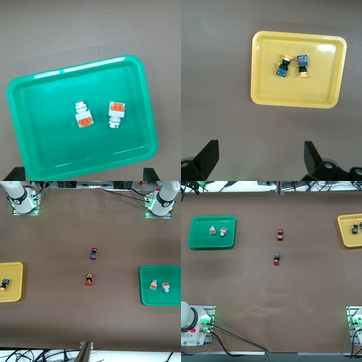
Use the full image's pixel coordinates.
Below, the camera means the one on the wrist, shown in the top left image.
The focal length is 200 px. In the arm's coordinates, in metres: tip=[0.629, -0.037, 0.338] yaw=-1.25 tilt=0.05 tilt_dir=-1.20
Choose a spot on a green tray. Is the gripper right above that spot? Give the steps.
Green tray: pixel (45, 125)
Going straight down, the gripper lands at: (86, 111)
Gap right in the picture ≈ -0.106 m
Gap up in the picture ≈ -0.037 m
Picture right, in the arm's axes = (cos(yaw), sin(yaw)) = (cos(-1.25), sin(-1.25)) = (0.315, -0.949)
Picture up, in the arm's axes = (-sin(yaw), cos(yaw)) = (0.949, 0.315)
Move = gap right · picture right + gap up · picture up = -0.106 · (0.315, -0.949) + (-0.037) · (0.949, 0.315) = (-0.069, 0.089) m
Goal = tip + move = (0.629, -0.037) + (-0.069, 0.089) = (0.560, 0.052) m
Distance to move = √((-0.069)² + 0.089²) = 0.113 m
Lined up (within 0.02 m)? 0.113 ≥ 0.02, so no
